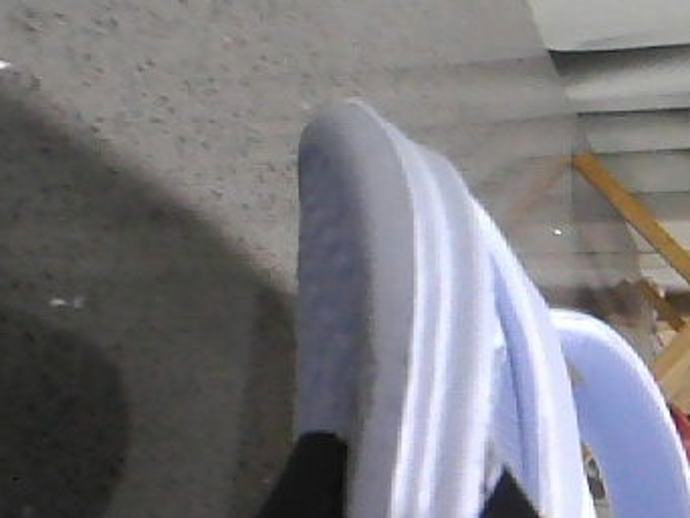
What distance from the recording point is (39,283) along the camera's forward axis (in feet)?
0.85

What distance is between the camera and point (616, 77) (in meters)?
0.93

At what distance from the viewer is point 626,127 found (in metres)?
1.04

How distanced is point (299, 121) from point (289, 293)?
0.229ft

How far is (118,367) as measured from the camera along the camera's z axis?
0.29 metres

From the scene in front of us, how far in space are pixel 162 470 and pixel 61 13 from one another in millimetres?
138

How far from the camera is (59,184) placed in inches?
10.55

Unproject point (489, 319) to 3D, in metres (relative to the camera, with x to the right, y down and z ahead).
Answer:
(0.015, 0.006, 0.105)

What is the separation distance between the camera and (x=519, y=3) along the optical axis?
750 millimetres

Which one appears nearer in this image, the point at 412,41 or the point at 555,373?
the point at 555,373

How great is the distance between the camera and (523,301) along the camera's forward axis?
0.452ft

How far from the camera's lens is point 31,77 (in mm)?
258

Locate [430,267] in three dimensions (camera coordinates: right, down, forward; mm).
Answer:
(9, 1, 106)

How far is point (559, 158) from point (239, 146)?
57.4 centimetres

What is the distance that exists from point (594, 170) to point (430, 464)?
35.11 inches

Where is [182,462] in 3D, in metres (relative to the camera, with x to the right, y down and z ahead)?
(-0.051, 0.064, 0.322)

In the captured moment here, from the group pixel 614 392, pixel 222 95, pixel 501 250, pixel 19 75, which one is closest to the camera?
pixel 501 250

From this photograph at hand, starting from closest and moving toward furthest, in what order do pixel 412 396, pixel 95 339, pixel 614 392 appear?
1. pixel 412 396
2. pixel 614 392
3. pixel 95 339

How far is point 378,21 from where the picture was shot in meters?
0.48

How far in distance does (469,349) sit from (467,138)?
526 mm

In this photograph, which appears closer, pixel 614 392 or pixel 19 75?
pixel 614 392

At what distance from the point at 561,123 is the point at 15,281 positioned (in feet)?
2.33

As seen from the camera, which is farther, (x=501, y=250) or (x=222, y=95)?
(x=222, y=95)
